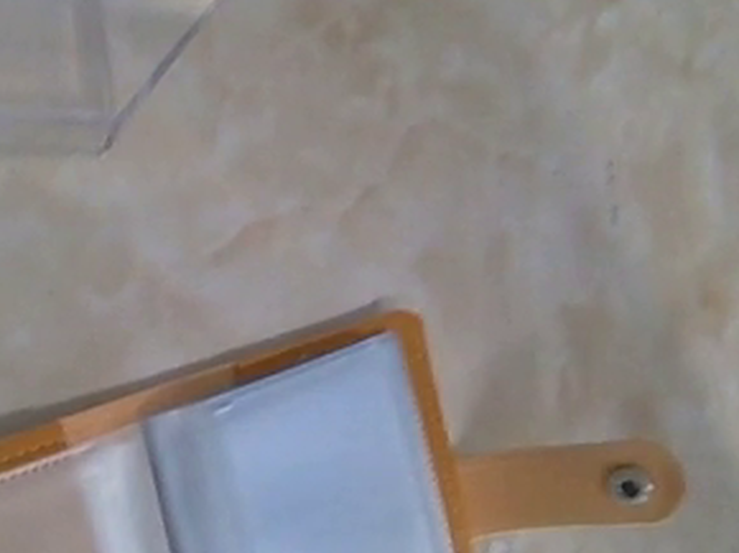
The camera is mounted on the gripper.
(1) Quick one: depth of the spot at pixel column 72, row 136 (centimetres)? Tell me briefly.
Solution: 18.8 centimetres from the camera.
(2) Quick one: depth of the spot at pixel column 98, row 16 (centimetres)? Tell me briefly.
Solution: 19.6 centimetres from the camera.
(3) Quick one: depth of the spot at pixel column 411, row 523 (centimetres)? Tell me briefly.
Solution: 22.8 centimetres from the camera.
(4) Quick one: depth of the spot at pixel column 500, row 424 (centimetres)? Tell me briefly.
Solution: 27.5 centimetres from the camera.
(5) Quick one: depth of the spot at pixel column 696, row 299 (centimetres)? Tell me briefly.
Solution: 36.7 centimetres from the camera.
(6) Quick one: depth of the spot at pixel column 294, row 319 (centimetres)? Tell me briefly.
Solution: 22.4 centimetres from the camera.
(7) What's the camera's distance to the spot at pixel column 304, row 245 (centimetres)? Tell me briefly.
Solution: The camera is 23.0 centimetres from the spot at pixel column 304, row 245.
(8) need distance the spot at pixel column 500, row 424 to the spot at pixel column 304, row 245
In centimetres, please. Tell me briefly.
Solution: approx 8.2 centimetres
